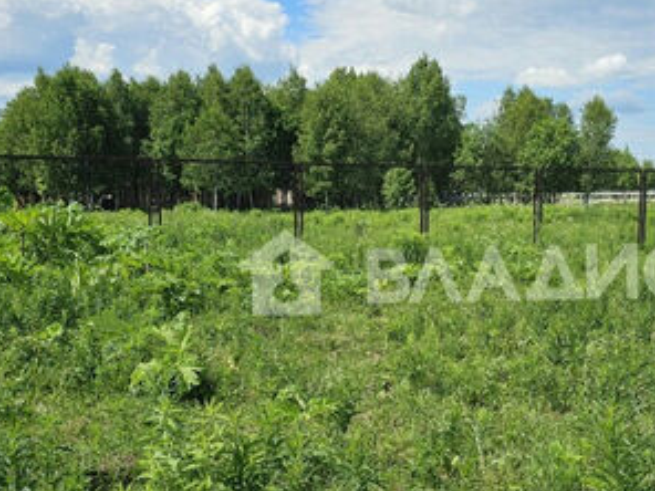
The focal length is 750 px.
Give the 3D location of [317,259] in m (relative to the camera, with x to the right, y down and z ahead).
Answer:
(-0.09, 0.21, 10.63)

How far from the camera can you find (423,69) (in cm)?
7169

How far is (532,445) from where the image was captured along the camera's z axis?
4.91 metres

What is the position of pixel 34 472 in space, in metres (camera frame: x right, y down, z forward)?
(-1.56, 1.25, 4.42)

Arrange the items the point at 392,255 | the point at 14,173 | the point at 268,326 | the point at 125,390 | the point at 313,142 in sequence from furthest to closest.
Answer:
1. the point at 313,142
2. the point at 14,173
3. the point at 392,255
4. the point at 268,326
5. the point at 125,390

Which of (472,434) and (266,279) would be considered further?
(266,279)

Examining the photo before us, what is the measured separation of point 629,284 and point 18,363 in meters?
7.12

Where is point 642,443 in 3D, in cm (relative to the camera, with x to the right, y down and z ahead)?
(205, 130, 459)

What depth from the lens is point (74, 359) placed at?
6750 mm

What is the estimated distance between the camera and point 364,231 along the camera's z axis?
15628mm

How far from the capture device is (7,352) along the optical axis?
6.79 m

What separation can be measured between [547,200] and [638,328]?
19.6 m

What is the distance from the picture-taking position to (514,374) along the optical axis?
20.7ft

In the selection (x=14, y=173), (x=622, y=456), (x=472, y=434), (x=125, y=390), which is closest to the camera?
(x=622, y=456)

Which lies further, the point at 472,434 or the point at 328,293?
the point at 328,293

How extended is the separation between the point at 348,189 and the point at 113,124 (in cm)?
2331

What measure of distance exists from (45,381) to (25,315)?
1.27 m

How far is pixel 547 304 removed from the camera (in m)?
8.54

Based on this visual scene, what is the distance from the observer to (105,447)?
5123 millimetres

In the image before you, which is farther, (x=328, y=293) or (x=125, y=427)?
(x=328, y=293)

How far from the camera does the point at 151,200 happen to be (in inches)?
555

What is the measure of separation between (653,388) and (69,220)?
24.8 ft

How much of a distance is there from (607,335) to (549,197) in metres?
22.0
